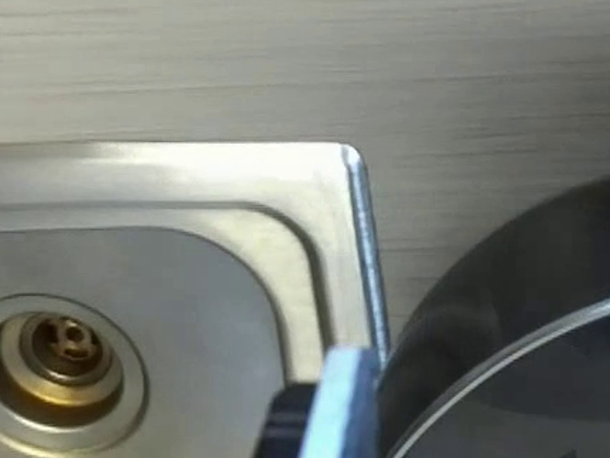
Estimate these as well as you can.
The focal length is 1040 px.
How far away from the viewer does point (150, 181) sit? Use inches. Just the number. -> 16
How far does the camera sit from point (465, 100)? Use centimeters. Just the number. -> 38
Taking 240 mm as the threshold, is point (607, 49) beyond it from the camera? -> yes
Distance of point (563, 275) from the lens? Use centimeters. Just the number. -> 31
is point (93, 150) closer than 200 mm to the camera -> no
